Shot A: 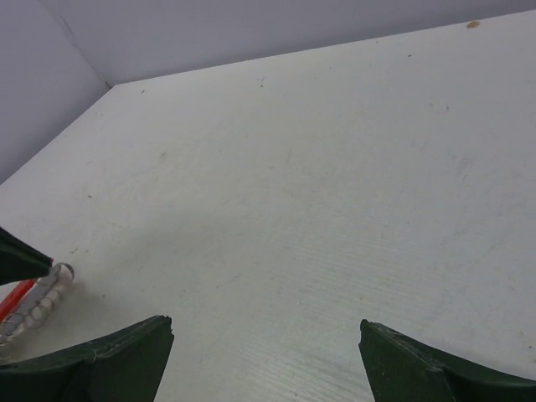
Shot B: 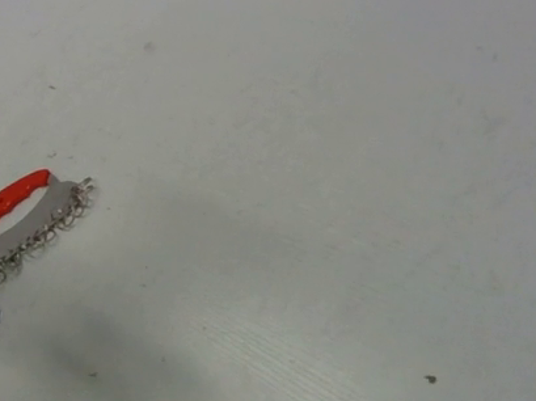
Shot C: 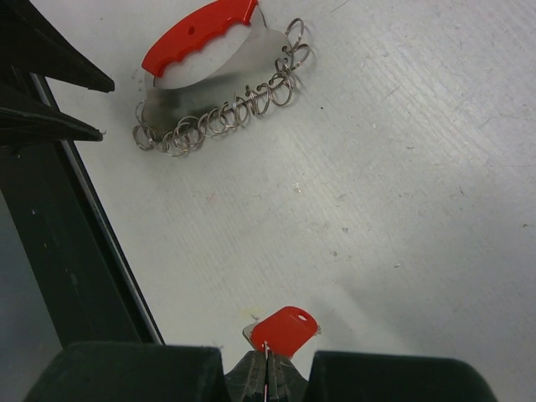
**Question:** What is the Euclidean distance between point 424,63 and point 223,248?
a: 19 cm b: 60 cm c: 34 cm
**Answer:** a

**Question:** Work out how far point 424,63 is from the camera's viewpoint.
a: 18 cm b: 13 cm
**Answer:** a

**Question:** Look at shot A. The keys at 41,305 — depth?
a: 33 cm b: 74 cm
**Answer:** a

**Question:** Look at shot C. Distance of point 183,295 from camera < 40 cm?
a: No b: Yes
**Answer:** b

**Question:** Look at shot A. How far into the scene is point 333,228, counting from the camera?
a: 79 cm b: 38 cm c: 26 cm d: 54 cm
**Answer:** c

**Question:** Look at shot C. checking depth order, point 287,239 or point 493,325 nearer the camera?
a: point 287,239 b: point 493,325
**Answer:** b

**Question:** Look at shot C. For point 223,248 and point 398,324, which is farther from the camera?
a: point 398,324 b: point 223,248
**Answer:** b

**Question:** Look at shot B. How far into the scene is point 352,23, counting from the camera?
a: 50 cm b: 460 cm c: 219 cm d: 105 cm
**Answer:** a

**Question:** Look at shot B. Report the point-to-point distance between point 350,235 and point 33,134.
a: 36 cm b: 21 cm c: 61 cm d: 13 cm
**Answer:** a

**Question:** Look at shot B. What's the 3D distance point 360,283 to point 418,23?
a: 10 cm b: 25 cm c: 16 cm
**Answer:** b

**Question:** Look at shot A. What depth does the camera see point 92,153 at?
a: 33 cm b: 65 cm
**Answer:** b

